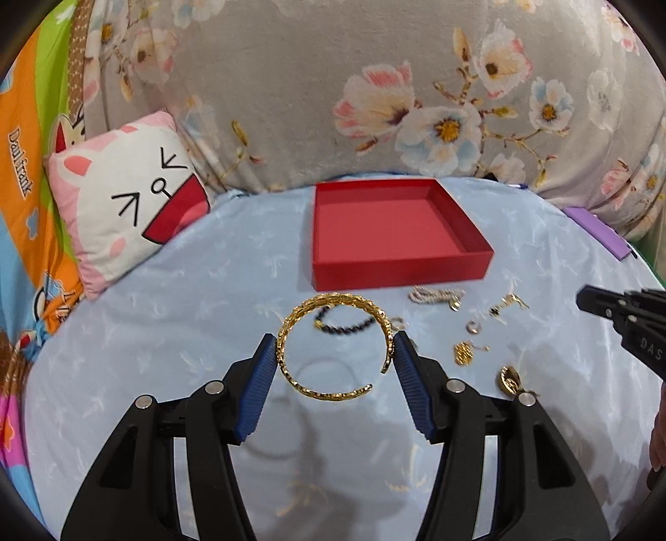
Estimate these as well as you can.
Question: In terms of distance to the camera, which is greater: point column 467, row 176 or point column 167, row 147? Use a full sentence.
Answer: Between point column 467, row 176 and point column 167, row 147, the more distant from the lens is point column 467, row 176.

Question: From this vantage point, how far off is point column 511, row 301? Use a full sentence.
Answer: Point column 511, row 301 sits 283 millimeters from the camera.

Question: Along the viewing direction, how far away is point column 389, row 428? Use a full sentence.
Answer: The distance from the camera to point column 389, row 428 comes out to 182 millimeters.

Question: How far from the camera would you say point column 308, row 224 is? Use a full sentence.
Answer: Point column 308, row 224 has a depth from the camera of 455 millimeters.

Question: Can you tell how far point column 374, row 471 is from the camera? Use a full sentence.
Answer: The distance between the lens and point column 374, row 471 is 153 millimeters.

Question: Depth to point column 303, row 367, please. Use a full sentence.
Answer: The depth of point column 303, row 367 is 237 millimeters.

